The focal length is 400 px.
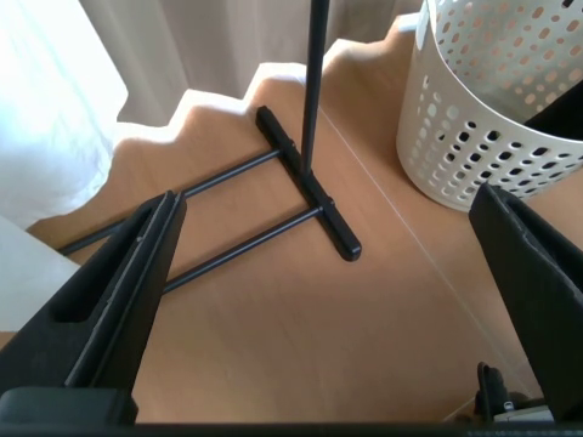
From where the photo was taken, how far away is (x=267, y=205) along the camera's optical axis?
84.4 cm

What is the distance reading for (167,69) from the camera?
81.2 centimetres

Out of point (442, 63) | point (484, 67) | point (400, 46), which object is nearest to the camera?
point (442, 63)

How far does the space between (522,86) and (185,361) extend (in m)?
0.901

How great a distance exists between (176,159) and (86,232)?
0.241 metres

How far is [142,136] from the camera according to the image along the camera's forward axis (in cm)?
91.6

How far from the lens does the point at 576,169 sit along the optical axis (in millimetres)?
615

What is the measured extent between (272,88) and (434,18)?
49.8 centimetres

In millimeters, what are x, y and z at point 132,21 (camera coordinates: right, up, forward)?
(-265, 331, 666)

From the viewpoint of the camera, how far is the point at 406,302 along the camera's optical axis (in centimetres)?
75.7

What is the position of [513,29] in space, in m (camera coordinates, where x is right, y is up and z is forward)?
(0.443, 0.378, 0.781)

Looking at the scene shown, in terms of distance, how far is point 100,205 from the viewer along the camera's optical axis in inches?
33.08

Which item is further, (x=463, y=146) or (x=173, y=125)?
(x=173, y=125)

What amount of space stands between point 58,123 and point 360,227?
22.72 inches

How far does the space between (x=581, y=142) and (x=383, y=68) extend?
58.8cm

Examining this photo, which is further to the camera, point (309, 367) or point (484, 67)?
point (484, 67)

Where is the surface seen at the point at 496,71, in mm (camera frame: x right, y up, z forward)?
(453, 327, 867)

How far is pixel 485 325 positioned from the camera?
73.7cm

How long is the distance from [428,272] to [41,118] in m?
0.679

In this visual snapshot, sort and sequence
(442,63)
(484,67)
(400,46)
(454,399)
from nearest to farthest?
1. (442,63)
2. (454,399)
3. (484,67)
4. (400,46)

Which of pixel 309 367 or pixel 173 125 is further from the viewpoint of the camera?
pixel 173 125

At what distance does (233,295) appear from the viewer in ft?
2.503

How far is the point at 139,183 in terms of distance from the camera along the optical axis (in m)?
0.869
